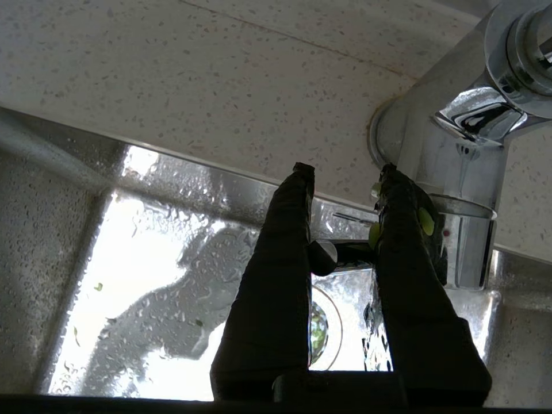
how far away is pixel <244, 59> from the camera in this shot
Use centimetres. The distance between the lens and pixel <244, 59> is 20 cm.
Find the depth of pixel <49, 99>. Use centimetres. The camera sees pixel <49, 99> at a depth of 20 cm.
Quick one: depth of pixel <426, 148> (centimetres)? Along the camera's viewing axis, pixel <426, 148> is 16 cm out.
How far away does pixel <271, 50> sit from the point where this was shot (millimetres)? Seen from the camera, pixel <271, 50> lies at a depth of 204 mm.
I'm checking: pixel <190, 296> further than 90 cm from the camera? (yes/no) No.
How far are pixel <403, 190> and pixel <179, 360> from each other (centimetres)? Straight-line distance, pixel <403, 190> to pixel <179, 360>: 35 cm.
